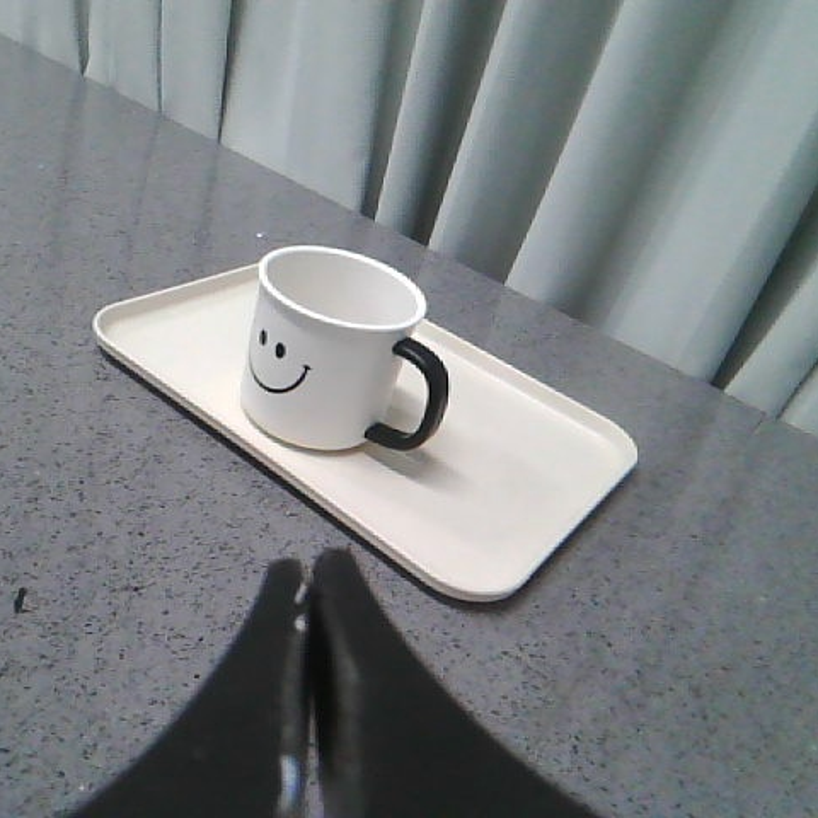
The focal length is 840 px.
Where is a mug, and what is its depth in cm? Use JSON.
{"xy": [328, 348], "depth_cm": 42.7}
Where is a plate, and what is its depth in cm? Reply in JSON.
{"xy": [532, 476], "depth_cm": 49.7}
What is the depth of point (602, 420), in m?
0.545
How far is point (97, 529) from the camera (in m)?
0.393
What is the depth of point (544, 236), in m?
0.711
